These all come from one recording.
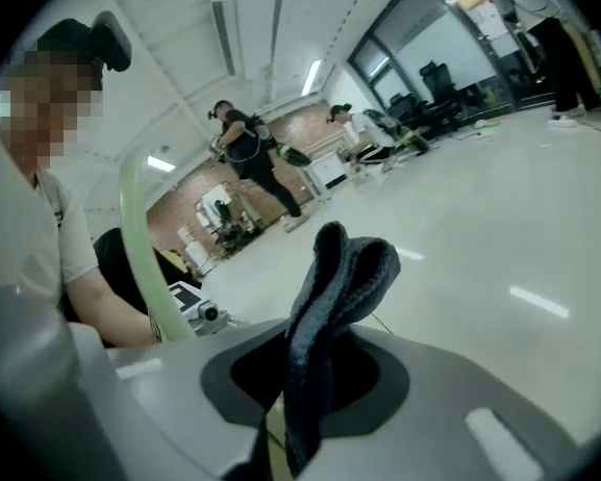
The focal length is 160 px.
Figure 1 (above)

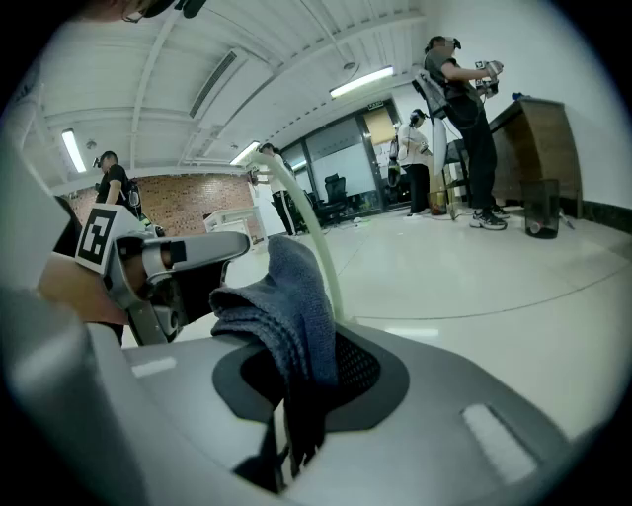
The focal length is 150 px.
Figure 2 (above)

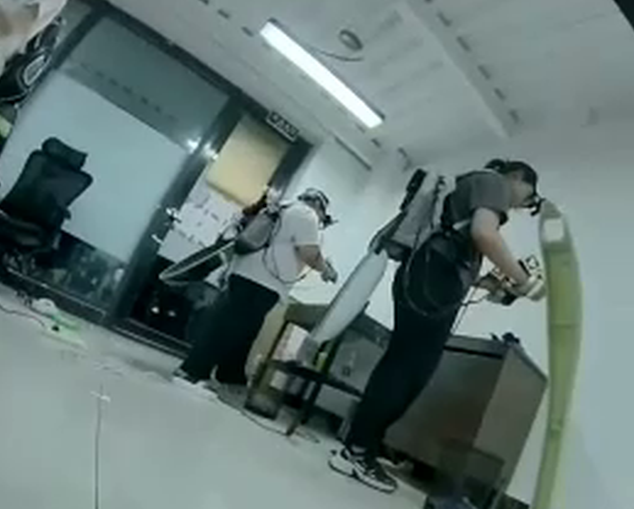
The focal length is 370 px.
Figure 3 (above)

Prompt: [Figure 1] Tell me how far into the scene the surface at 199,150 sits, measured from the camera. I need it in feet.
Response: 11.9 feet

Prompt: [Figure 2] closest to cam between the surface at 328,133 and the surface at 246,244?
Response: the surface at 246,244

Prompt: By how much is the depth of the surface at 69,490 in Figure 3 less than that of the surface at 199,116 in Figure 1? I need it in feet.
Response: 7.3 feet

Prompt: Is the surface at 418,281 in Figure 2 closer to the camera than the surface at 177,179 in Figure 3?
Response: yes

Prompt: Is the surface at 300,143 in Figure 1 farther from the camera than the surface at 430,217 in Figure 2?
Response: yes

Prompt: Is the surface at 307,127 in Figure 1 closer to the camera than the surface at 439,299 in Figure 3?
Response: no

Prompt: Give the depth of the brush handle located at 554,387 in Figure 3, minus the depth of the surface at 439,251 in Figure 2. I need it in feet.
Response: -1.2 feet

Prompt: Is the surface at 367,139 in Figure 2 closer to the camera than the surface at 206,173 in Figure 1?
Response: yes

